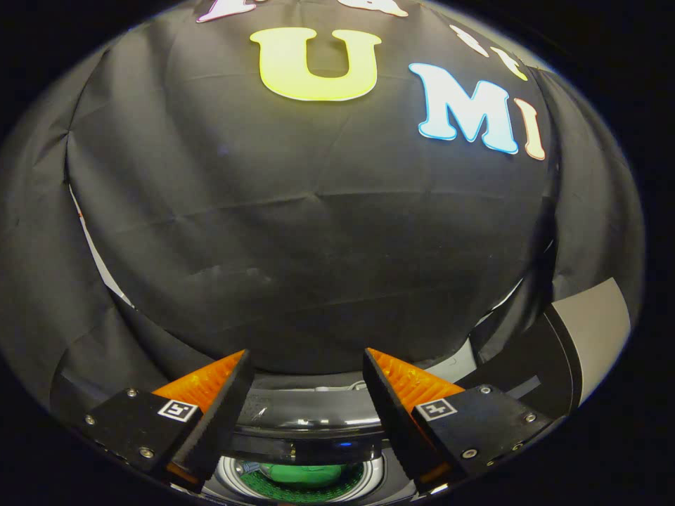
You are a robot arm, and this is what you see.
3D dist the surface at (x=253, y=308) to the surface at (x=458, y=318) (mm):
816
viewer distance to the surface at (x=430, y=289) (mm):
751
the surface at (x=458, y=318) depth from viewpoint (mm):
859
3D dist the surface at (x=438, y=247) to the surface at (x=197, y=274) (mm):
697
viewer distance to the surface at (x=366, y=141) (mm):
499
